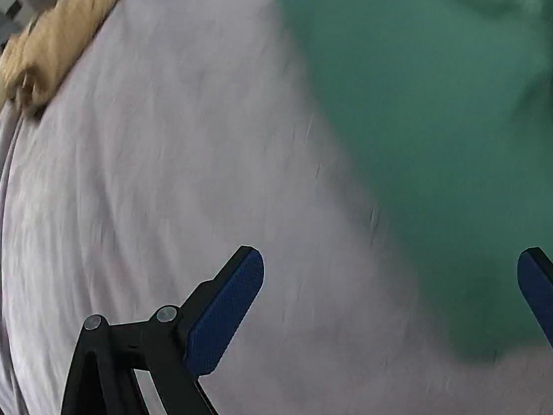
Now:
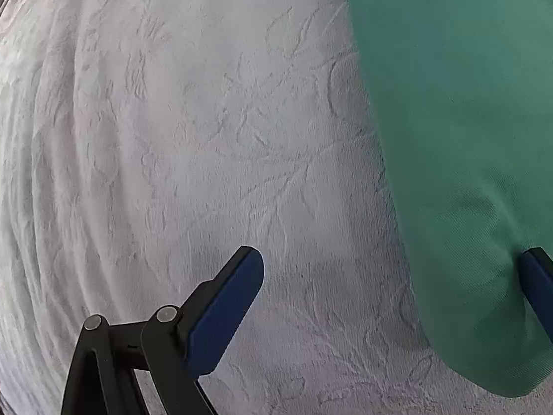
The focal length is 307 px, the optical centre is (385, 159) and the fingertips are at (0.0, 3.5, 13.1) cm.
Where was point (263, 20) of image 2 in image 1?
[258, 141]
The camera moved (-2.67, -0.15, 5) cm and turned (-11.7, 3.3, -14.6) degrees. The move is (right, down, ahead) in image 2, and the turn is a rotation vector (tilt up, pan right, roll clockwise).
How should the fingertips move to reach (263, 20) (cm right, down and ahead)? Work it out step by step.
Same point in image 1: (258, 141)
Lens distortion: too large to triangulate
Depth ~ 16.1 cm
Right of the camera ~ -7.4 cm
Down from the camera ~ -8.4 cm
Offset = (right, down, depth) - fingertips = (-7.4, -8.4, 16.1) - (0.0, 3.5, 13.1) = (-7.4, -11.9, 3.0) cm
If I closed now, would that point be between the fingertips? no
